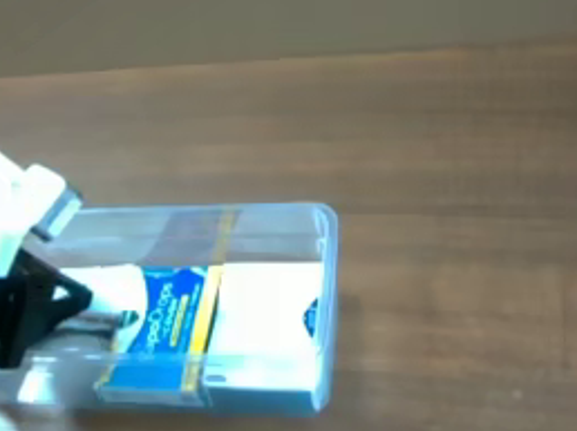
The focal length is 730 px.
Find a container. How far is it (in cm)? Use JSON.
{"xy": [222, 345], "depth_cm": 52.7}
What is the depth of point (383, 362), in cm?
54.1
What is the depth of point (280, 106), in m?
0.773
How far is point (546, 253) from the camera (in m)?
0.581
